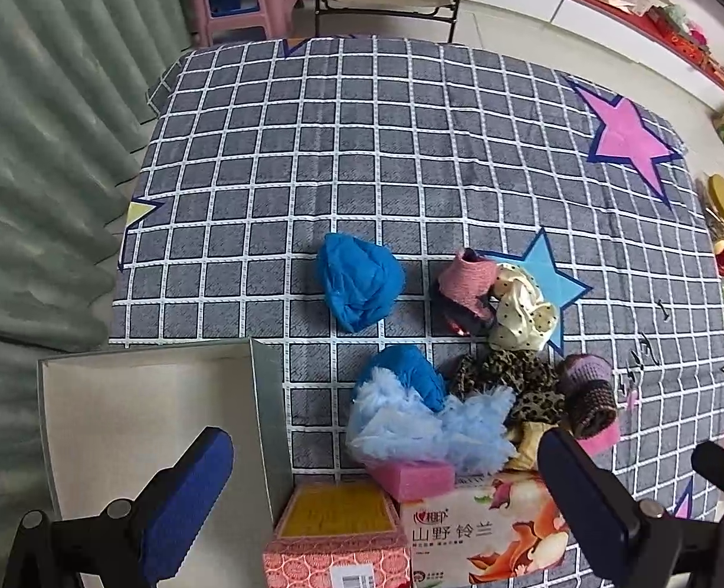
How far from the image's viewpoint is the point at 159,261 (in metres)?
0.326

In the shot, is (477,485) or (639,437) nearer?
(477,485)

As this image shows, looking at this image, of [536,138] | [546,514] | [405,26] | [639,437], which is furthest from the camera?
[405,26]

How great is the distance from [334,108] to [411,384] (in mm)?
309

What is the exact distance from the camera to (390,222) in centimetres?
34.5

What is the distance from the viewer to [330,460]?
293 mm

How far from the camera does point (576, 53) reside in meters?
1.212

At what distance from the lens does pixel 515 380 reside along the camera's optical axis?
0.274m

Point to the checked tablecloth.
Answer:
[393,149]

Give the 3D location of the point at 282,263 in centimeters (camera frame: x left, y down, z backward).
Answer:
(7.4, -2.9, -33.0)

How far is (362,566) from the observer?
0.465 feet

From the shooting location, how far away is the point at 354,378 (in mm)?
308

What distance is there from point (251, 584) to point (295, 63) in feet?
1.912

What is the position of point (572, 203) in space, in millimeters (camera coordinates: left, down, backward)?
(-239, -110, -358)

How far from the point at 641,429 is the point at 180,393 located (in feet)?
1.621

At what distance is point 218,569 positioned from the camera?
10.06 inches

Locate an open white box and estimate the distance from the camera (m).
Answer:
[116, 432], 0.281 m

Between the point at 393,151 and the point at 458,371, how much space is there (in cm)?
23.4

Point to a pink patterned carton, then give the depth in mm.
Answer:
[343, 574], 140 mm

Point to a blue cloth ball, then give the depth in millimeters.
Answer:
(357, 285), 281 millimeters

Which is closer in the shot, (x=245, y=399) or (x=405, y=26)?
(x=245, y=399)
